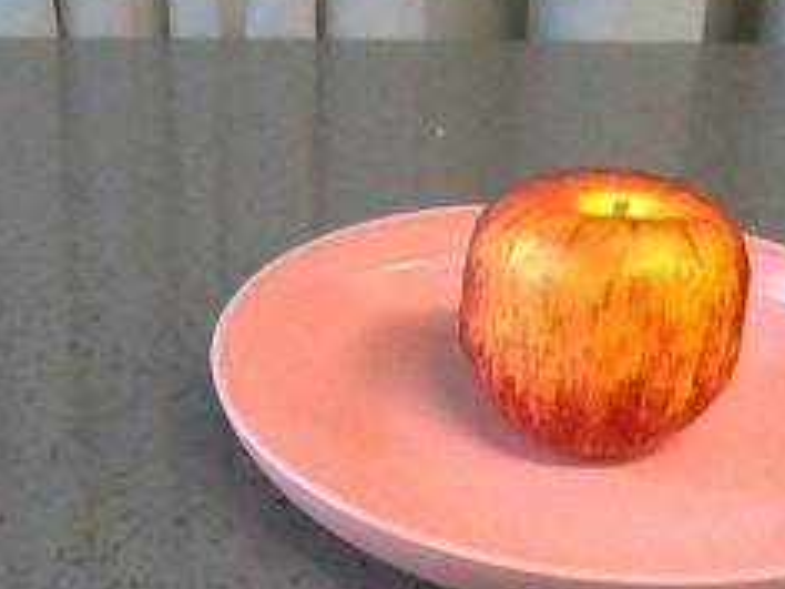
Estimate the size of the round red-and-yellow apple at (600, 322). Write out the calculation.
Actual size ~ 6.9 cm
Edge pixels: (583, 457), (620, 167)
Size in the image = sqrt((620 - 583)**2 + (457 - 167)**2) = 292 px
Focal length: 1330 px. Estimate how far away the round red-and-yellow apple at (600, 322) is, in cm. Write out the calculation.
Distance = focal length * actual size / size in the image = 1330 * 6.9 / 292 = 31.4 cm
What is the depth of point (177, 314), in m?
0.418
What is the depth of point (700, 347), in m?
0.301
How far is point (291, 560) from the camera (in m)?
0.304
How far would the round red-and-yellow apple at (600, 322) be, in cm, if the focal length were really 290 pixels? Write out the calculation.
Distance = focal length * actual size / size in the image = 290 * 6.9 / 292 = 6.9 cm
